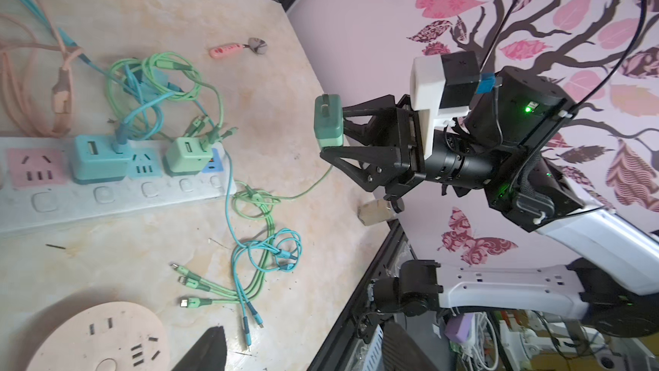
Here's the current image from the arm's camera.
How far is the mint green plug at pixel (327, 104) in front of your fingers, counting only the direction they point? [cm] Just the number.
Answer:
20.4
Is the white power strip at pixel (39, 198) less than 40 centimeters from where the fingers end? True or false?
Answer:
True
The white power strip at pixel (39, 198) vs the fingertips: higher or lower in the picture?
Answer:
Higher
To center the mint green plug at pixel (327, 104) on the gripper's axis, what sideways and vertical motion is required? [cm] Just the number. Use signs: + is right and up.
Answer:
(2.6, 5.0)
